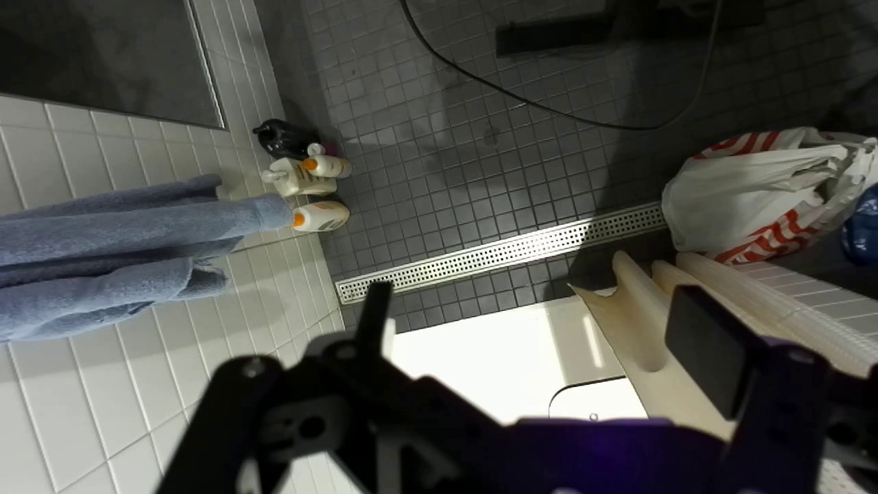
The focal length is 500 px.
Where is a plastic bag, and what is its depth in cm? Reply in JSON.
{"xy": [754, 192], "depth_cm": 107.5}
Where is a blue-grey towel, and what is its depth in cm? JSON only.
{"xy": [137, 239], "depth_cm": 66.2}
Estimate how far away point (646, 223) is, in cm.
128.4
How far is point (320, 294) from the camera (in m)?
1.427
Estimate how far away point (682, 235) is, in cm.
121.0
